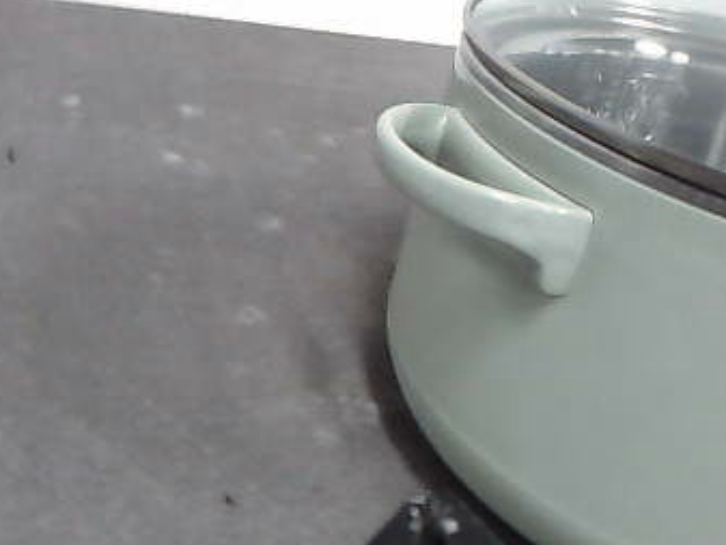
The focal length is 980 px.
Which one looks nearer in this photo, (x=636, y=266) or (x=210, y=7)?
(x=636, y=266)

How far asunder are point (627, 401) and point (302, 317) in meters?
0.183

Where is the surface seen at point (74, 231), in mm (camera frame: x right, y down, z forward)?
(-124, -17, 433)

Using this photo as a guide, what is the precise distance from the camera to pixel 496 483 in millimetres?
284

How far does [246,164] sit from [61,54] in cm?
17.3

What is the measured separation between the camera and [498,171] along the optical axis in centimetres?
26.2

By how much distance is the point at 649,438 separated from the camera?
0.245m

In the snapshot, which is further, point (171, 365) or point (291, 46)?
point (291, 46)

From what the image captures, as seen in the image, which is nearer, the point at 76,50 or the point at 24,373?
the point at 24,373

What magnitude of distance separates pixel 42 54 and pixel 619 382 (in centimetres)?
48.2

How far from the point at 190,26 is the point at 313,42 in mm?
89

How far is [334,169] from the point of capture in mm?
543

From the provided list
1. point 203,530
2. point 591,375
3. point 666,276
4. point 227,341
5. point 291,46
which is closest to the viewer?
point 666,276

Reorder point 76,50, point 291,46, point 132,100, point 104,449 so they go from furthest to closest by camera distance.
point 291,46, point 76,50, point 132,100, point 104,449

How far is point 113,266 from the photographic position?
0.414 m

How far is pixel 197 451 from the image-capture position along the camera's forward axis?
0.321 meters

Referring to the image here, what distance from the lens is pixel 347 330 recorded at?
40.0 centimetres

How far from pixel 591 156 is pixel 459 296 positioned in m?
0.061

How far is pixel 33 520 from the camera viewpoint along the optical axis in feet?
0.929

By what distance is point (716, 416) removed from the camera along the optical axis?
234 millimetres

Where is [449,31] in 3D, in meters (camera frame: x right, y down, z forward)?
(0.072, -0.201, 0.824)

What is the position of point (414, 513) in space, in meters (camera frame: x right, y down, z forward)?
(0.006, 0.030, 0.121)

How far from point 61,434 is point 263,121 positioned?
30.6cm
